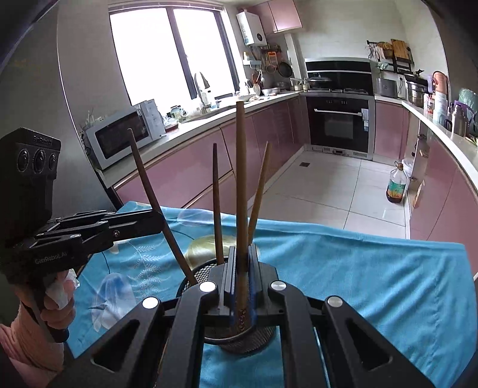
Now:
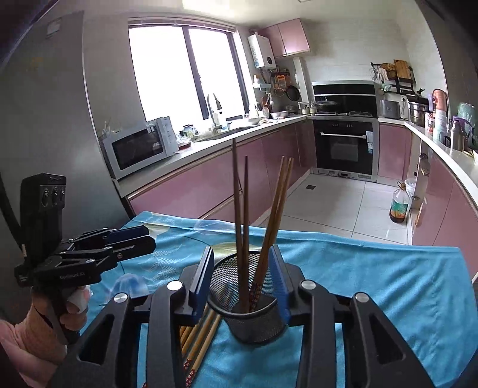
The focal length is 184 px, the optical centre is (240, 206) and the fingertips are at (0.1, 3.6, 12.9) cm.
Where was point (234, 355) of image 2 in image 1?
[219, 365]
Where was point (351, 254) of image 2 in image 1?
[348, 249]
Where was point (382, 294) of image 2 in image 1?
[382, 297]
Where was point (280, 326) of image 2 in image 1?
[267, 335]
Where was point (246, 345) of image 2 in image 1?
[232, 354]
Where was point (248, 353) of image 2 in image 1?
[233, 363]
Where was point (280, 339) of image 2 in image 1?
[267, 348]
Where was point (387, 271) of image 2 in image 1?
[388, 270]
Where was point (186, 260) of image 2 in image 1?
[169, 257]
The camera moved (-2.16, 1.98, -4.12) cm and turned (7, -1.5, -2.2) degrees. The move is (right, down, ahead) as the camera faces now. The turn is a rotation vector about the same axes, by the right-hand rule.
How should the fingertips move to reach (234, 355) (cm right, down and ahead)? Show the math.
Same point in image 1: (219, 365)
Lens distortion: too large to triangulate
Depth by eye ≈ 18.0 cm
Right of the camera ≈ -0.7 cm
Down from the camera ≈ 19.3 cm
Offset = (right, down, depth) - fingertips = (-0.7, 19.3, 18.0) - (0.1, 3.6, 12.9) = (-0.8, 15.7, 5.1) cm
Between the fingers? no
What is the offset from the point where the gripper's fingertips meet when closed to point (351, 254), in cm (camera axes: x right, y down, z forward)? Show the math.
Same point in image 1: (348, 249)
Lens distortion: large, but it has little effect on this depth
Without the rotation = (348, 249) rotated by (-7, 1.5, 2.2) degrees = (357, 279)
Parallax in y = 279 - 254 = 25 px
Pixels from centre = 279 - 206 = 73 px
Depth = (focal length * move down - pixels from centre * move ahead) / parallax = (184 * 1.98 - 73 * (-4.12)) / 25 = (364.32 - (-300.76)) / 25 = 665.08 / 25 = 26.6 cm
Right of the camera ≈ 19.0 cm
Down from the camera ≈ 8.2 cm
Offset = (right, down, depth) - fingertips = (19.0, 8.2, 26.6) - (0.1, 3.6, 12.9) = (18.9, 4.6, 13.7) cm
Between the fingers? no
